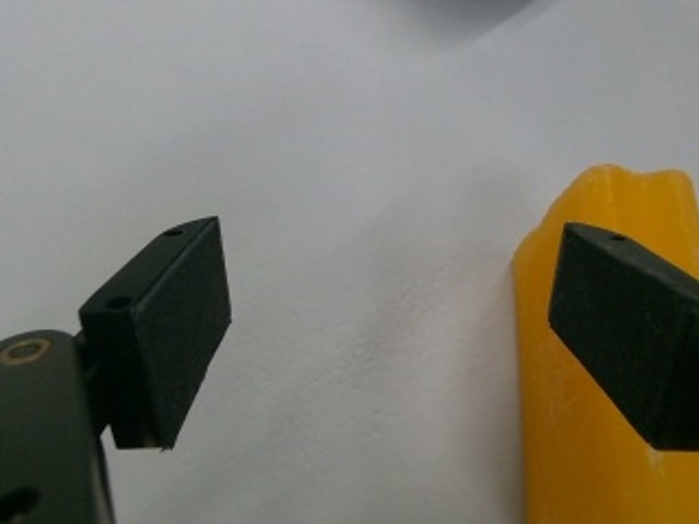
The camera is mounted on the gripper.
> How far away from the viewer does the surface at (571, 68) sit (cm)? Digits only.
22.9
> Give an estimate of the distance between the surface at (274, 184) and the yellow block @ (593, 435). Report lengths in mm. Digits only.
144
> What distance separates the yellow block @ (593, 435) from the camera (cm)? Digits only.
12.0
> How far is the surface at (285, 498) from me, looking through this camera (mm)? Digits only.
152
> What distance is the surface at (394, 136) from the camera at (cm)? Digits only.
21.0
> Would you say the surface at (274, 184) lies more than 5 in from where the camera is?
yes
